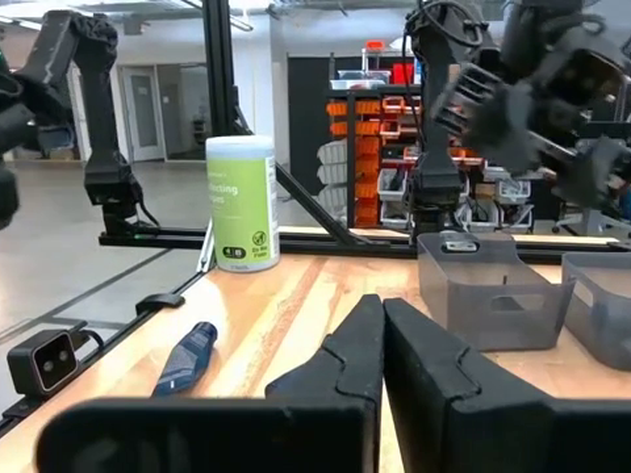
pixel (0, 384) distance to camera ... 178 cm
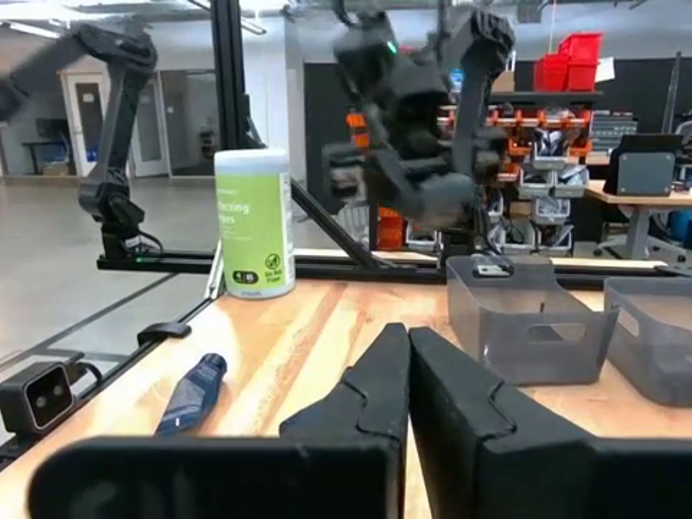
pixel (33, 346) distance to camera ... 233 cm
